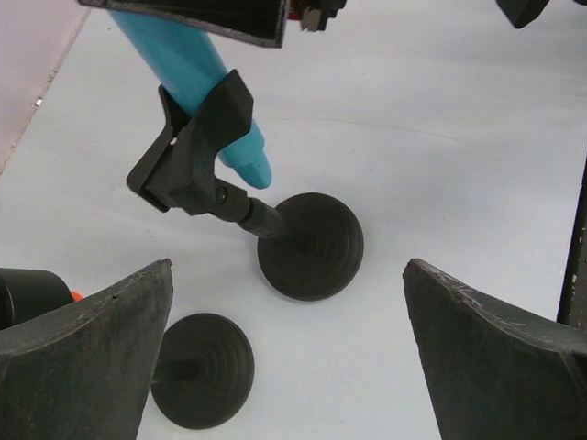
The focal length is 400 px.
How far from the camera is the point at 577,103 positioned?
391mm

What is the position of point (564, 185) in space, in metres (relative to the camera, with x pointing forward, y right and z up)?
(0.370, 0.255, 0.032)

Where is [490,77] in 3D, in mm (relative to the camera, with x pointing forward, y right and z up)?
(423, 212, 154)

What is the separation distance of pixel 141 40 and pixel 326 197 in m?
0.262

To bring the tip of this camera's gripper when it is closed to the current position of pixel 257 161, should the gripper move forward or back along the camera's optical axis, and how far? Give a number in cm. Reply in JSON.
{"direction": "forward", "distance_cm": 10.7}

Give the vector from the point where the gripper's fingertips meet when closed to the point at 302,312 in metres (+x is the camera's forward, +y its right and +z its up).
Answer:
(0.244, 0.011, -0.073)

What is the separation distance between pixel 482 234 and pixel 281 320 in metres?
0.212

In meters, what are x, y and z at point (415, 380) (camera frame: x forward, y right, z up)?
(0.349, 0.108, -0.143)

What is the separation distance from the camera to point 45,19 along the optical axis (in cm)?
59.6

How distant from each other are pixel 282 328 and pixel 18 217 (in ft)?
1.317

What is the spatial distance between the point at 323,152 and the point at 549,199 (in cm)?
22.8

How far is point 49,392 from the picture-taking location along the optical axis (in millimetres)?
73

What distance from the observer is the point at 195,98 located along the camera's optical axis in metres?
0.200

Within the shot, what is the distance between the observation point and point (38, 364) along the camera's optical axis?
0.070 meters

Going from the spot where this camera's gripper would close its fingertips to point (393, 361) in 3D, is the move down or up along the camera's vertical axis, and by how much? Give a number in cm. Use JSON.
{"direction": "down", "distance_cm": 11.0}

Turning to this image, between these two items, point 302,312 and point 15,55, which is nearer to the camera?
point 302,312

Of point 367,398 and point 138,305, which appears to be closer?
point 138,305

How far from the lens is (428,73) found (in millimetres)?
443

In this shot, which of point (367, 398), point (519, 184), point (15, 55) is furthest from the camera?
point (15, 55)

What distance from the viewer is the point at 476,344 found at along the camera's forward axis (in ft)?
0.302

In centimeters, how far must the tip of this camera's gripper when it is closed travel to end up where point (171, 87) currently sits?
11.4

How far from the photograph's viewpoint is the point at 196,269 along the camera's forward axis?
437mm

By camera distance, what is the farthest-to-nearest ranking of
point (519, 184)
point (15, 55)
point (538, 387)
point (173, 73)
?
point (15, 55)
point (519, 184)
point (173, 73)
point (538, 387)

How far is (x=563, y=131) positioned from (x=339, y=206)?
0.757 ft

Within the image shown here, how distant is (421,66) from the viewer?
448 millimetres

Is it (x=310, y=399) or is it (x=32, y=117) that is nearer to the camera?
(x=310, y=399)

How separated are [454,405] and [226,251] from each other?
351 millimetres
